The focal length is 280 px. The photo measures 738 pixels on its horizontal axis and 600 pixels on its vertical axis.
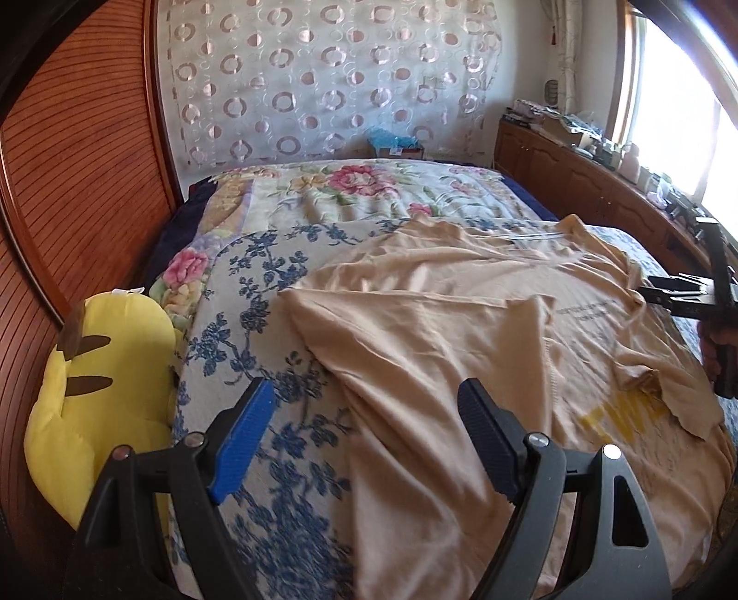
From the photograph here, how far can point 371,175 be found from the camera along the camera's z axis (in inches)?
41.34

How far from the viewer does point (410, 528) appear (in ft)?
0.347

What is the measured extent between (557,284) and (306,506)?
0.280 m

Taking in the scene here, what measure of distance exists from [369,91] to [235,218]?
140.7 centimetres

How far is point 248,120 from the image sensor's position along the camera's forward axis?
141.7 cm

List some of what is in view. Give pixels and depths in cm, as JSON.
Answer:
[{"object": "beige T-shirt", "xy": [461, 350], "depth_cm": 18.0}]

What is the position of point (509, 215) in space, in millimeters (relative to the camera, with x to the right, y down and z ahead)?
(525, -334, 911)

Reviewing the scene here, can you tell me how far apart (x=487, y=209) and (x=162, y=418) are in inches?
42.56

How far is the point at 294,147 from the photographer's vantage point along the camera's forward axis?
1629 mm

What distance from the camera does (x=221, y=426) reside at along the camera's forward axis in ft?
0.251

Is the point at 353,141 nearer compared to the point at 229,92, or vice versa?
the point at 229,92

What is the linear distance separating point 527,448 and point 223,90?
2.035 meters

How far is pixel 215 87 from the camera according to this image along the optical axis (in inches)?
46.66

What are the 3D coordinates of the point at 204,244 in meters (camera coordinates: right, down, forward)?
(-0.385, -0.147, 0.583)

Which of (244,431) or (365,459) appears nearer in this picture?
(244,431)

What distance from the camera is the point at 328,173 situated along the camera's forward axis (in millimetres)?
1054

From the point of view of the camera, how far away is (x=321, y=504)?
0.117 metres
